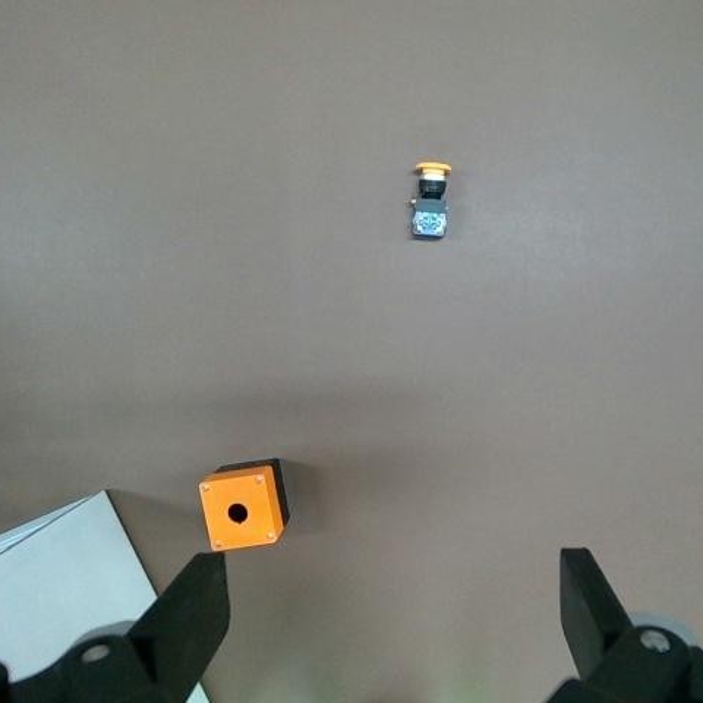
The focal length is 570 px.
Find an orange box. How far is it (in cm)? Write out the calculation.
Location: (243, 497)
Opposite edges: (237, 465), (252, 545)
Size in the image = sqrt((252 - 237)^2 + (545 - 465)^2) = 81 px
Physical size: about 8.9 cm
Depth = focal length * physical size / size in the image = 570 * 8.9 / 81 = 62.6 cm
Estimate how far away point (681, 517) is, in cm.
67.5
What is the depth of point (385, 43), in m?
0.613
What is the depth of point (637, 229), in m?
0.637
